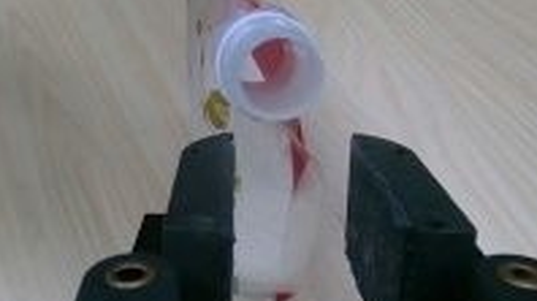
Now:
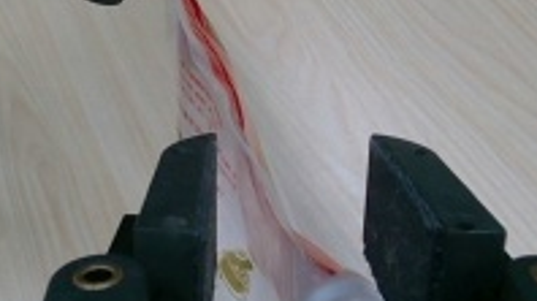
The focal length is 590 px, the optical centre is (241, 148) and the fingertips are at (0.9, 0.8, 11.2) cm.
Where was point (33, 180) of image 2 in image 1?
[70, 179]
